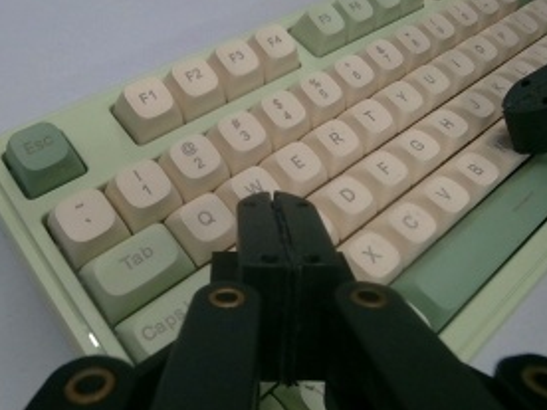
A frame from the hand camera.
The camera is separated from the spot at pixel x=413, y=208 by 14 cm.
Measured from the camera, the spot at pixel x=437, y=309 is 13 cm away.
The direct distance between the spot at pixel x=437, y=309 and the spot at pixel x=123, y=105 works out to 11 cm.
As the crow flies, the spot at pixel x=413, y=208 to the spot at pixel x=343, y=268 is 7 cm.
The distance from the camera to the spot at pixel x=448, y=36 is 20 cm.
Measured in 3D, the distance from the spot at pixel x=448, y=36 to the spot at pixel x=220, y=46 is 11 cm.
